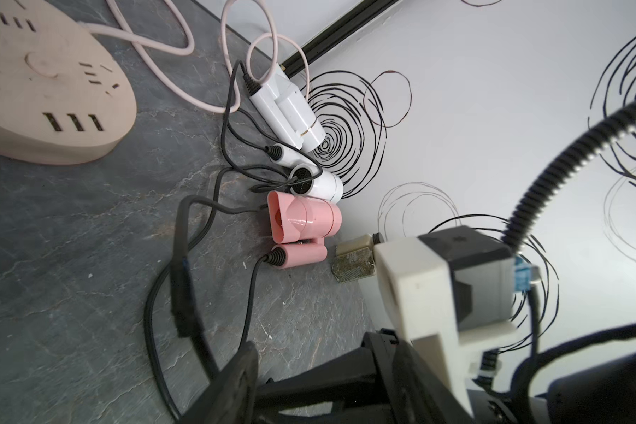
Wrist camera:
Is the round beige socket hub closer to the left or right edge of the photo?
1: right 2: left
2: left
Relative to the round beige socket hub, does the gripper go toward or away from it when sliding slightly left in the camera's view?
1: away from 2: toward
2: toward
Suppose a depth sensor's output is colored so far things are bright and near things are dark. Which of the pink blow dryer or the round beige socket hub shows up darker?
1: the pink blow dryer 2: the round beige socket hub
2: the round beige socket hub
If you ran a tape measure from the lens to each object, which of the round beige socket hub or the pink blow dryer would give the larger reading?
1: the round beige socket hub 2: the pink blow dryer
2: the pink blow dryer
